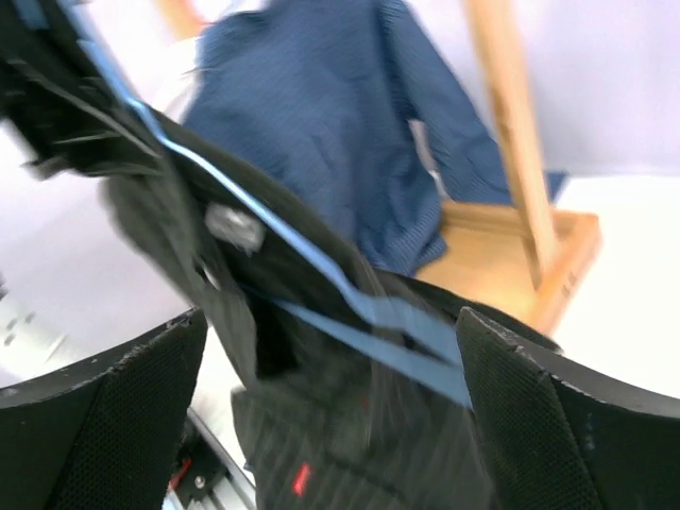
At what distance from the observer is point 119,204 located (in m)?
0.283

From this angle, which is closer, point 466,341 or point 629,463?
point 629,463

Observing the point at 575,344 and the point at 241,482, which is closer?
the point at 575,344

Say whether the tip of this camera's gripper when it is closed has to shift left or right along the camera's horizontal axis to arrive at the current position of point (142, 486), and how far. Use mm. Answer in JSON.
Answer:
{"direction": "left", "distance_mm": 45}

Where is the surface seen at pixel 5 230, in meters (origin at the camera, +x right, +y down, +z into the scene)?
(-0.556, -0.047, 0.684)

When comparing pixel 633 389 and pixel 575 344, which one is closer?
pixel 633 389

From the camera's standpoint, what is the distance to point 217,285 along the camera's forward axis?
244 mm

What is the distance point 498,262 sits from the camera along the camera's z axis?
64.3 cm

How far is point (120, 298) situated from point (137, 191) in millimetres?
643

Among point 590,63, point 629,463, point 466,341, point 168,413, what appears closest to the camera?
point 629,463

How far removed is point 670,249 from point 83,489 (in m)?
0.662

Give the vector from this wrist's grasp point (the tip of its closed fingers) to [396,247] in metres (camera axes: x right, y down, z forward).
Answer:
(0.100, -0.040, 0.555)

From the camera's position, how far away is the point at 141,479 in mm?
100

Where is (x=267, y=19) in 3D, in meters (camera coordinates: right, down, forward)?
(-0.092, -0.302, 0.522)

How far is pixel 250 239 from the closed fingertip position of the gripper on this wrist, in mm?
107

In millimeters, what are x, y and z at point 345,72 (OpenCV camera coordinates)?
(9, -285, 636)

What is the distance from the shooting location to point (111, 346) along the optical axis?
0.826 meters

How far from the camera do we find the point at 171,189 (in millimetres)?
234

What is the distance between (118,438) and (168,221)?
0.185 m

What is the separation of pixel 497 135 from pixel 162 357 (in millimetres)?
399

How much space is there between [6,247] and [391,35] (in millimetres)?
721

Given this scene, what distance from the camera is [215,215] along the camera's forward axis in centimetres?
23.5

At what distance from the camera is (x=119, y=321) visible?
0.825 metres

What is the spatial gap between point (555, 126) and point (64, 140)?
74.5 centimetres

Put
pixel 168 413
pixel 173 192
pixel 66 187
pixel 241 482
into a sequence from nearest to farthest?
pixel 168 413 < pixel 173 192 < pixel 241 482 < pixel 66 187

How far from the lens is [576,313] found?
52.1cm

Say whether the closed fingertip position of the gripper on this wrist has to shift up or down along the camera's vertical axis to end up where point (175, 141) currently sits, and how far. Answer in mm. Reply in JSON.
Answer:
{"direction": "up", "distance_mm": 84}
